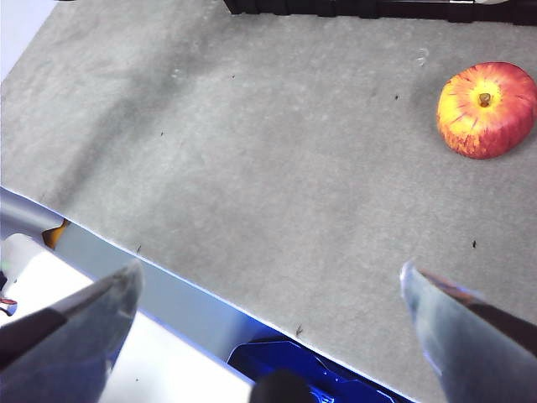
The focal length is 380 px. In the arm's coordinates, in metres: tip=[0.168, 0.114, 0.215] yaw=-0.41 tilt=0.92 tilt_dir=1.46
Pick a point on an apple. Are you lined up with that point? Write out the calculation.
Apple: pixel (486, 110)
Where the gripper would land, going straight down: (367, 348)
Error right in the image ≈ 0.114 m
Error up in the image ≈ 0.153 m
Image right, in the arm's axes = (cos(yaw), sin(yaw)) = (cos(-0.41), sin(-0.41)) = (0.917, -0.399)
Image up, in the arm's axes = (-sin(yaw), cos(yaw)) = (0.399, 0.917)
Move = error right * image right + error up * image up = 0.114 * (0.917, -0.399) + 0.153 * (0.399, 0.917) = (0.166, 0.095) m
Target = tip + move = (0.168, 0.114) + (0.166, 0.095) = (0.334, 0.209) m
Length of the move = sqrt(0.166^2 + 0.095^2) = 0.191 m
Lined up (within 0.02 m)? 0.191 >= 0.02, so no
